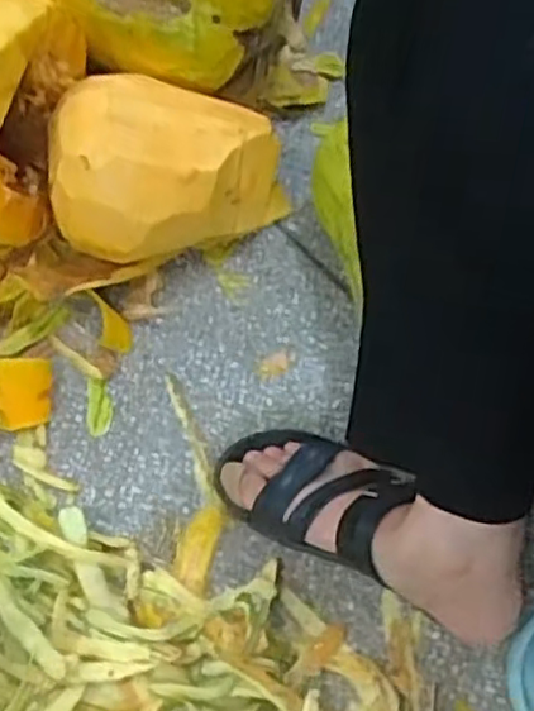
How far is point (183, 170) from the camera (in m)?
0.623
